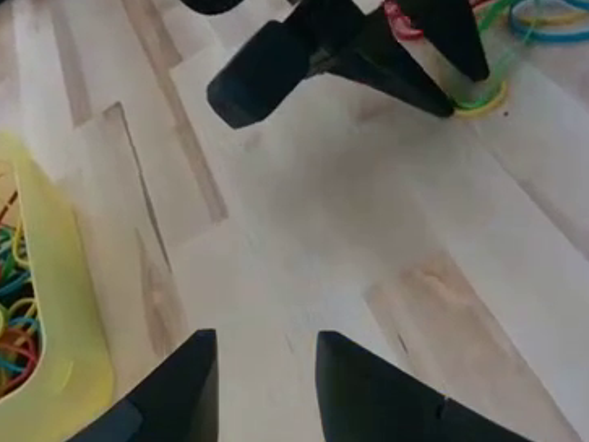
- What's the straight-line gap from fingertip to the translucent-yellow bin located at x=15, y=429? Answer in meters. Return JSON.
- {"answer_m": 0.173}
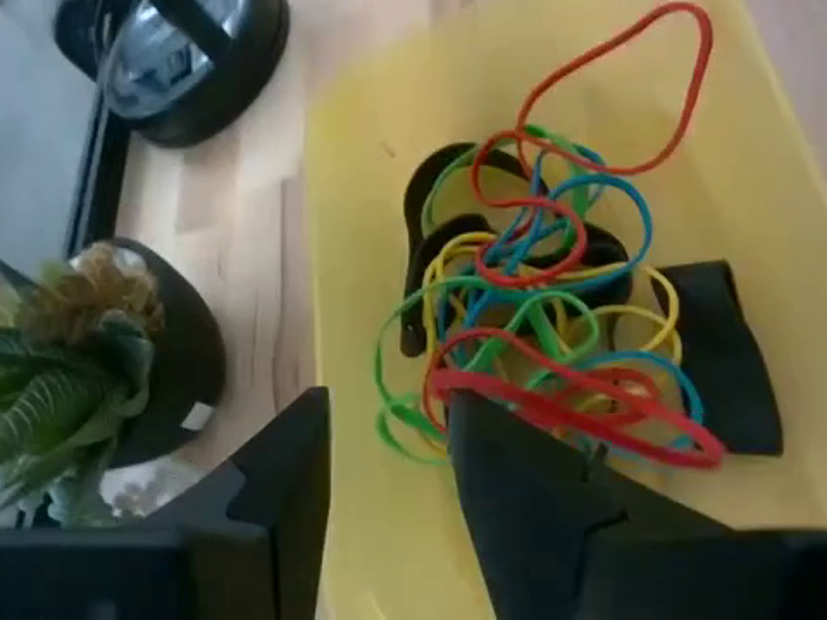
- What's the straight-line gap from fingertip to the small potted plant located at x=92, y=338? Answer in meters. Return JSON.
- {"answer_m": 0.125}
